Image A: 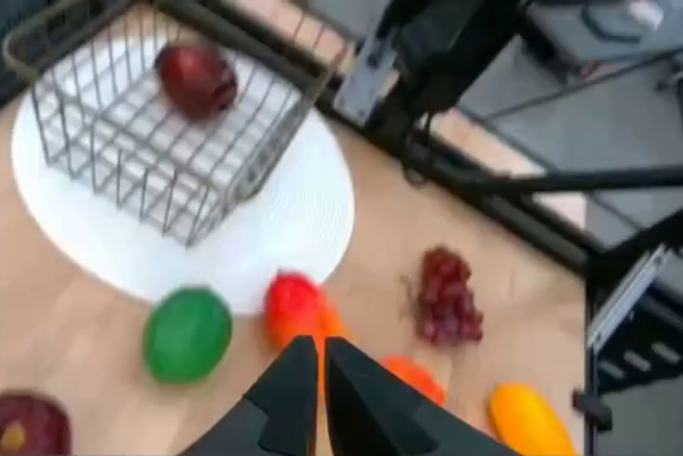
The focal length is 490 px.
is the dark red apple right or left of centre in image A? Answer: left
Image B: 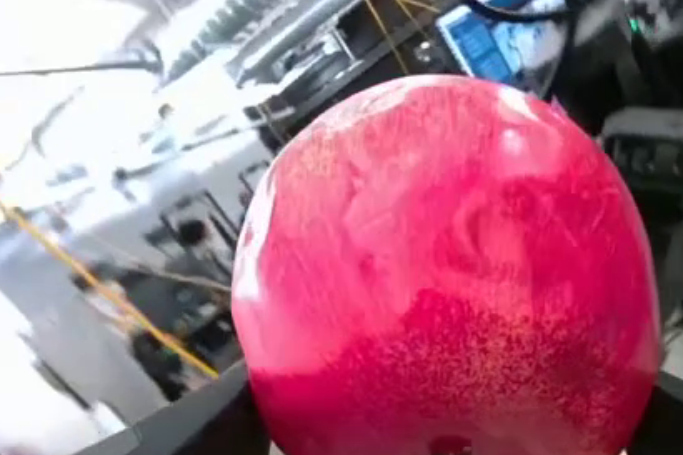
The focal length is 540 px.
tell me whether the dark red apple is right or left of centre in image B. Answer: right
